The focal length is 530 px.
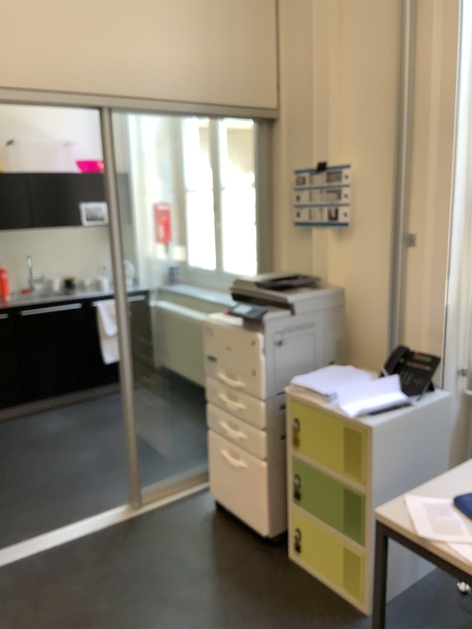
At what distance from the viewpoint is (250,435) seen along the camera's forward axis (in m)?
2.51

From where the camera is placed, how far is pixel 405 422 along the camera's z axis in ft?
6.78

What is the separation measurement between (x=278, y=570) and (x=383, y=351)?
1.09 meters

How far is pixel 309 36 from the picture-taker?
8.62ft

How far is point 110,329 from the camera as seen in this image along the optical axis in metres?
4.54

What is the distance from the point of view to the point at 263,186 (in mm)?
3125

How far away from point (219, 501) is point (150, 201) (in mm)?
3004

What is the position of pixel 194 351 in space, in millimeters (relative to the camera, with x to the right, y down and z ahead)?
(-355, 381, 4637)

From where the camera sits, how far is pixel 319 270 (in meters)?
2.84

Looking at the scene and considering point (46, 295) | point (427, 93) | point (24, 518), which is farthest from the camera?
point (46, 295)

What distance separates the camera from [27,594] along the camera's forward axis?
2.27 metres

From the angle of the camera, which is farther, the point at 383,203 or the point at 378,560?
the point at 383,203

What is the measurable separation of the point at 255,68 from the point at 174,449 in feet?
7.79

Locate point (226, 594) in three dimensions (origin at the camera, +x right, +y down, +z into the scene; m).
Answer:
(-0.04, 1.20, 2.23)

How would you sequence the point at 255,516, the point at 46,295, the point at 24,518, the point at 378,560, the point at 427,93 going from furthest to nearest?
the point at 46,295 > the point at 24,518 > the point at 255,516 > the point at 427,93 > the point at 378,560

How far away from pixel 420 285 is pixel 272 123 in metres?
1.28

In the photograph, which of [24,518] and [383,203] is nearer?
[383,203]

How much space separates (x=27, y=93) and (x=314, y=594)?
2.42 metres

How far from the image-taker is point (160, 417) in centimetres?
411

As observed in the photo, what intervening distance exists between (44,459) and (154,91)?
93.0 inches

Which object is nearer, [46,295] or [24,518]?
[24,518]

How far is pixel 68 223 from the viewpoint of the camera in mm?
4391

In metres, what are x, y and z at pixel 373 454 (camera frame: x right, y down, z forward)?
(0.51, 0.54, 1.96)
